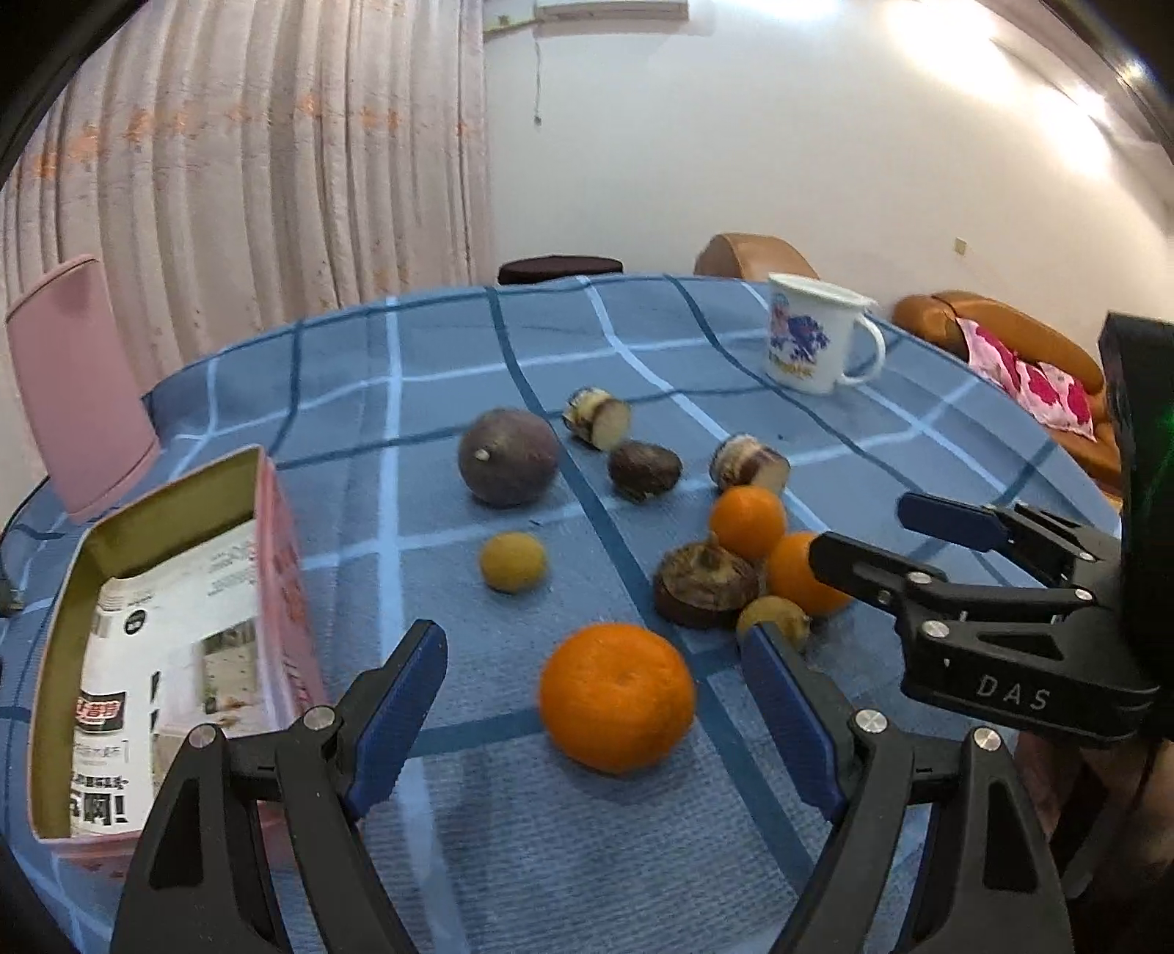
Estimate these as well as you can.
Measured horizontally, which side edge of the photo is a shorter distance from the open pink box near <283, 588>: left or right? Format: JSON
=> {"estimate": "left"}
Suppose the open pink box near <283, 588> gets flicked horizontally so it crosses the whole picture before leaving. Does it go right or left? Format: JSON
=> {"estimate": "right"}
